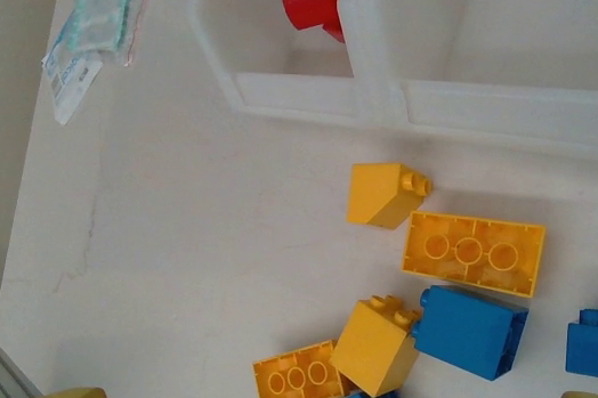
When shrinking the frame from the left edge only, which survives the crop longest, the plastic packet located at [108, 3] or the blue lego located at [469, 331]? Format: JSON
=> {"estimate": "the blue lego"}
If fog creeps into the image from the top edge, which of the plastic packet located at [108, 3] or the blue lego located at [469, 331] is swallowed first? Format: JSON
=> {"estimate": "the plastic packet"}
If the camera fired its flash, would the plastic packet located at [108, 3] catch more of that light than the blue lego located at [469, 331]? Format: JSON
=> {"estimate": "no"}
Tapping the blue lego located at [469, 331] on its left side as the camera sees it: will that move the blue lego located at [469, 331] away from the plastic packet located at [108, 3]? Format: JSON
=> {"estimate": "yes"}
